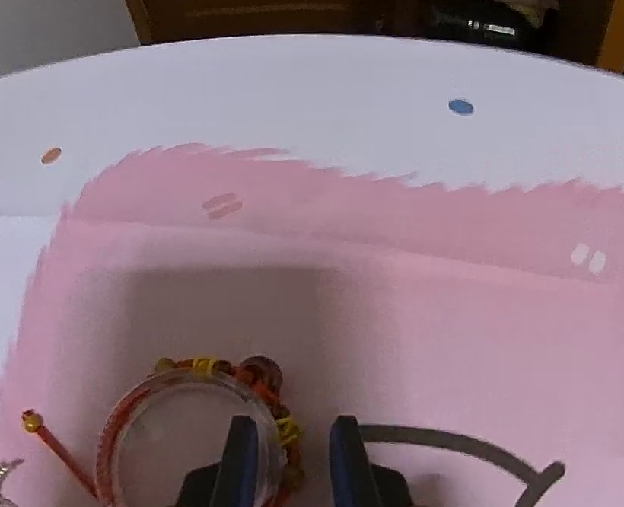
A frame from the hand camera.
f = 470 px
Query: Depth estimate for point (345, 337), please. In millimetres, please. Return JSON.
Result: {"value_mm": 146}
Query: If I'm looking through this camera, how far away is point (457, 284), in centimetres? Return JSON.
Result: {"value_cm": 15.4}
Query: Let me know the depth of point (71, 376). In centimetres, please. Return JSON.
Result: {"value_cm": 14.4}
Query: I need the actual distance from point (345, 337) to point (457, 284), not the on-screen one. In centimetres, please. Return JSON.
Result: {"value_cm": 4.3}
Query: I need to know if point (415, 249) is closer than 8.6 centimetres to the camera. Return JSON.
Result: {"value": false}
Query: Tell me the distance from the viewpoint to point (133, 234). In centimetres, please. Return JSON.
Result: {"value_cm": 18.0}
